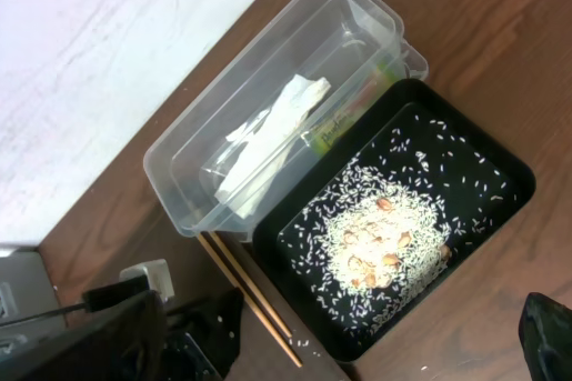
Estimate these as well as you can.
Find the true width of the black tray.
Roughly 19.0 centimeters
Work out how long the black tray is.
Roughly 28.8 centimeters
